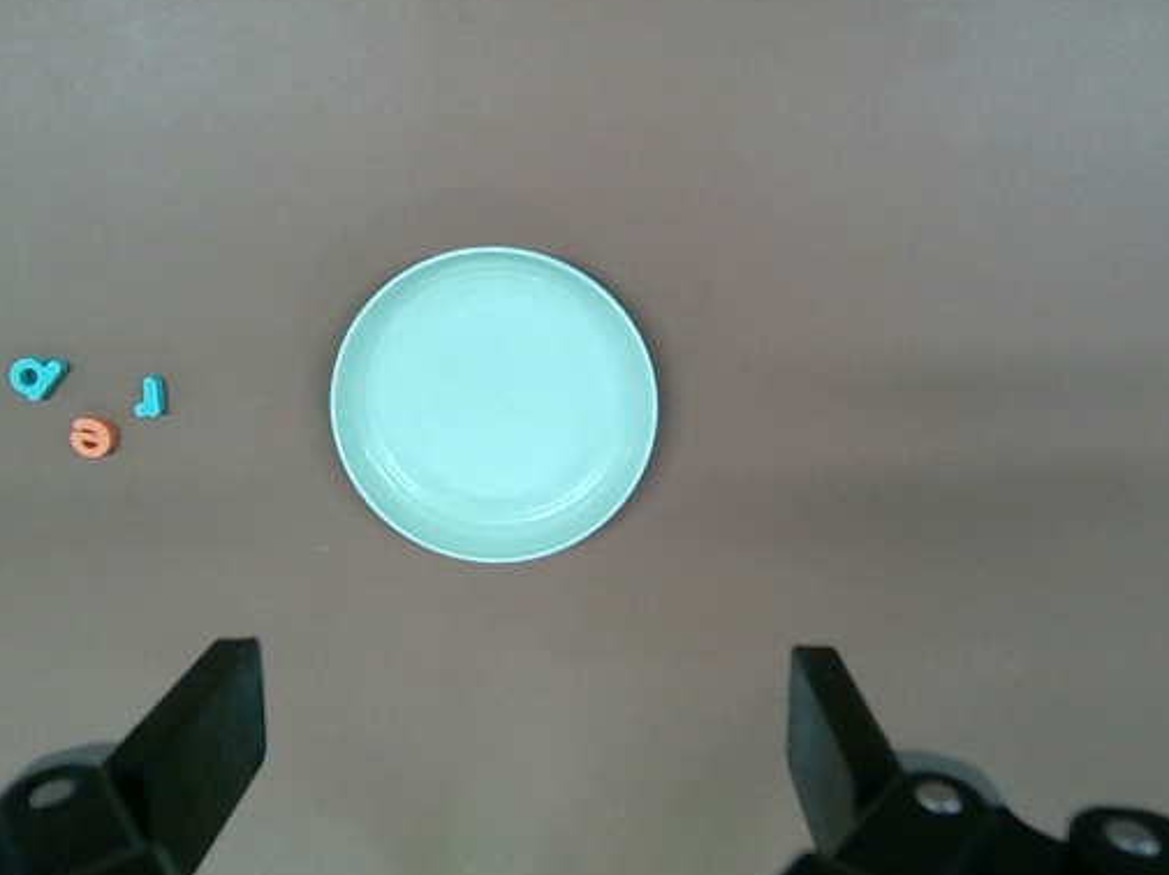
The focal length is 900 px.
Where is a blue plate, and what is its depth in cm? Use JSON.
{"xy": [491, 383], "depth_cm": 56.5}
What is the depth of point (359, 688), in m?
0.611
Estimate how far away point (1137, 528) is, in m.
0.590
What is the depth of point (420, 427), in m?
0.569
